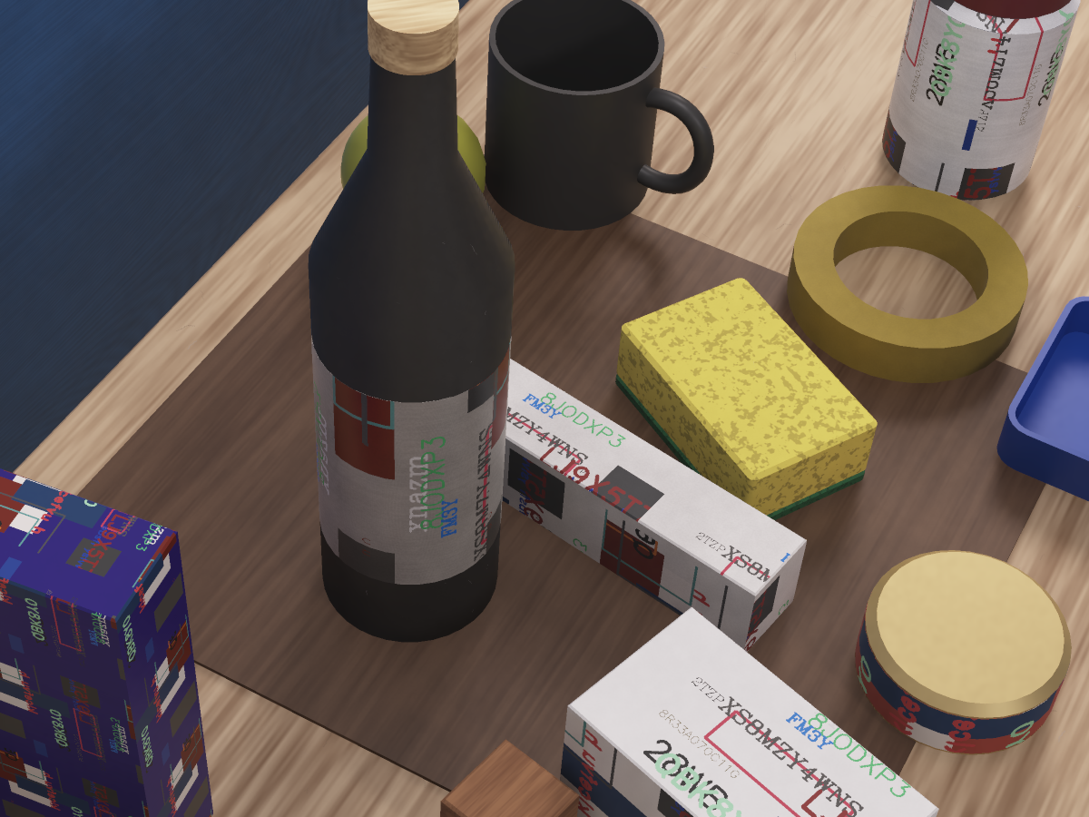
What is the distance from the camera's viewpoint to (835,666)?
876 mm

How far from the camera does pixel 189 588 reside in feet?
2.91

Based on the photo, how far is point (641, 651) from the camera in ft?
2.59

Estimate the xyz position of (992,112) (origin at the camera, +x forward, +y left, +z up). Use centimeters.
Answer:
(103.1, -22.3, 14.8)

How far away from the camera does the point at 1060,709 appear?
0.87 m

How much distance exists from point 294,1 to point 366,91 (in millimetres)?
181

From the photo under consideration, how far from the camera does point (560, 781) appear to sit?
788 mm

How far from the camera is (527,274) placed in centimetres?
102.6

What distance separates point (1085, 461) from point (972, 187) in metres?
0.20

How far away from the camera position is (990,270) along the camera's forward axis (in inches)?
39.78

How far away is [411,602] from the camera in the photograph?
852 mm

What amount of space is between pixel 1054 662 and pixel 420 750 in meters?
0.26

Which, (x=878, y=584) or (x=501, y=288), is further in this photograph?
(x=878, y=584)

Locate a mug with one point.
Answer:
(580, 133)

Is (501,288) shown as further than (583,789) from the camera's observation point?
No

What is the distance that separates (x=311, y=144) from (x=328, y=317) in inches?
36.66

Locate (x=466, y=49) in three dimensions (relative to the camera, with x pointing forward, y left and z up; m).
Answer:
(1.147, 0.044, 0.199)

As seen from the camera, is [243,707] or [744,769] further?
[243,707]
